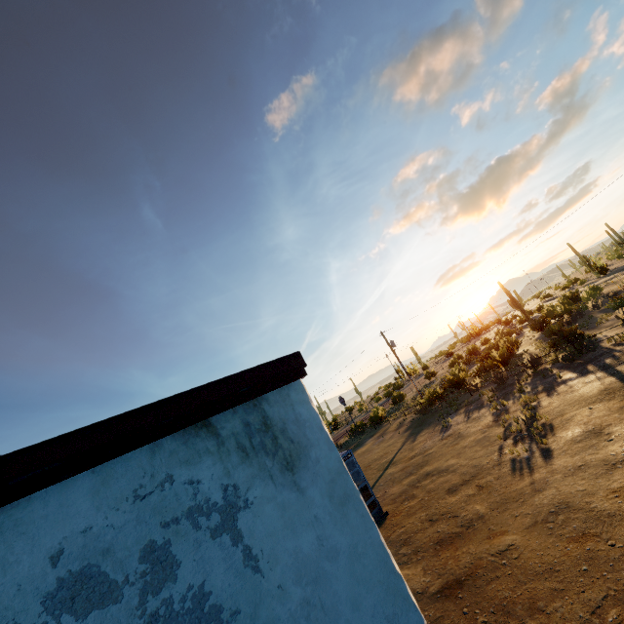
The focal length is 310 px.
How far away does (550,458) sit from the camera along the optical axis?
964cm

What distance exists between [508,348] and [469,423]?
17.9 metres

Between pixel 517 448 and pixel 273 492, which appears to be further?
pixel 517 448

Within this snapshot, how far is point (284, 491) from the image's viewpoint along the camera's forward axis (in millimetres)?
2545

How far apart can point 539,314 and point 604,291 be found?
19.1 meters

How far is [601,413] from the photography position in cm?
1063

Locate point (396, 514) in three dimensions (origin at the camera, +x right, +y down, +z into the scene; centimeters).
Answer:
(318, 764, 1178)

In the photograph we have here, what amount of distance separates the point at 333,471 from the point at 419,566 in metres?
7.74

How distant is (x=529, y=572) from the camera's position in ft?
19.8

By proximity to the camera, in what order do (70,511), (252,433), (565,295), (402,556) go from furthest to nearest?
(565,295)
(402,556)
(252,433)
(70,511)

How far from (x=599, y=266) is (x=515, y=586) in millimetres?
80024

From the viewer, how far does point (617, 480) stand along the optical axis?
7.15m

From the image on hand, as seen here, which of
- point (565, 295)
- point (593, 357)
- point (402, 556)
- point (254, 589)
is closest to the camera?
point (254, 589)

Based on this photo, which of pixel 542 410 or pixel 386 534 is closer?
pixel 386 534

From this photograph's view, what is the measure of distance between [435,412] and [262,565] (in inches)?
1042

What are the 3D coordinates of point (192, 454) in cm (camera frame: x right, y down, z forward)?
(-91, 109, 237)

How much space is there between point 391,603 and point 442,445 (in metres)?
16.5

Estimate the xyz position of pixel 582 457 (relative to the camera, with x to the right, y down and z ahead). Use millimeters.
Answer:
(7561, 4073, 8719)

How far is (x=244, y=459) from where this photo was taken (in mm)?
2529

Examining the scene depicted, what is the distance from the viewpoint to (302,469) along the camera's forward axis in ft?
8.91

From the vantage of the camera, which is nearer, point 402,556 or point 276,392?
point 276,392

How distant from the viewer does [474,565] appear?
702 centimetres

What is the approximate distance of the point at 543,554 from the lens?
20.6 ft
